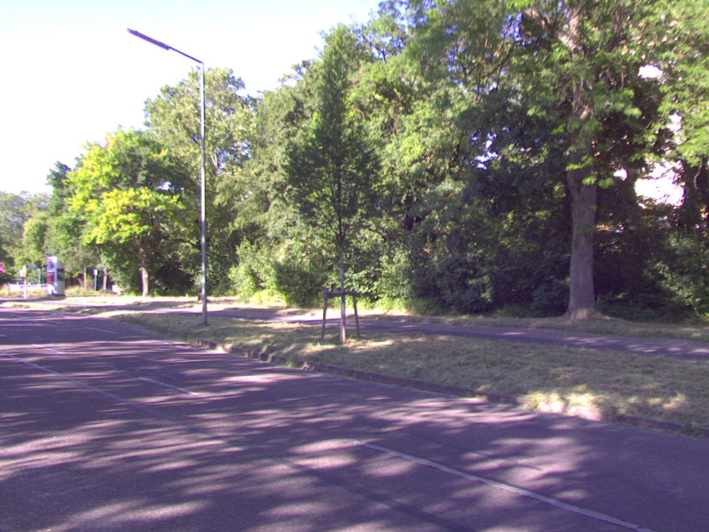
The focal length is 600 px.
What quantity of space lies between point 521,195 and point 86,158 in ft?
108

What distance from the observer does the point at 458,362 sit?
34.4 feet

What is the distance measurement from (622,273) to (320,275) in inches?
533

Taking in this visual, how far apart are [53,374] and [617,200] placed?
14.6 meters

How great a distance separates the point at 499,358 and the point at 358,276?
16.5 meters

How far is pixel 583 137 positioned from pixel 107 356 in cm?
1183

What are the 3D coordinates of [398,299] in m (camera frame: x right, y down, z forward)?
(1.82, 1.31, 24.12)

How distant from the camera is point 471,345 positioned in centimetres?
1270

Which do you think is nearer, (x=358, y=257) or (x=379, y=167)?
(x=379, y=167)

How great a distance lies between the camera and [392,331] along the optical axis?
666 inches

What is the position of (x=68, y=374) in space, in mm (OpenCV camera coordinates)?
(-4891, 1812, 10754)

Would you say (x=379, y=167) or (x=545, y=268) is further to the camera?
(x=545, y=268)

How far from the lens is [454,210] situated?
20.4 m

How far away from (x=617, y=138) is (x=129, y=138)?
1403 inches

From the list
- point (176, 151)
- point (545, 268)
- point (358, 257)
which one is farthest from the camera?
point (176, 151)

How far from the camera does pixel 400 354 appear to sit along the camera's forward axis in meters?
11.7

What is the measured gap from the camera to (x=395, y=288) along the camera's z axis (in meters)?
24.0

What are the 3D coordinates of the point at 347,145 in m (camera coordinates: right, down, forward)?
(-0.13, -2.58, 13.22)

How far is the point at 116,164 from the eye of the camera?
135 ft

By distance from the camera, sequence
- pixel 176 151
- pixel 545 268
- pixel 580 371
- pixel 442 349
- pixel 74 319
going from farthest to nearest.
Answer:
pixel 176 151, pixel 74 319, pixel 545 268, pixel 442 349, pixel 580 371

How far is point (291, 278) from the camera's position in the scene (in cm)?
2918

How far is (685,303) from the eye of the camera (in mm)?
17007

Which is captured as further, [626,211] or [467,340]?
[626,211]
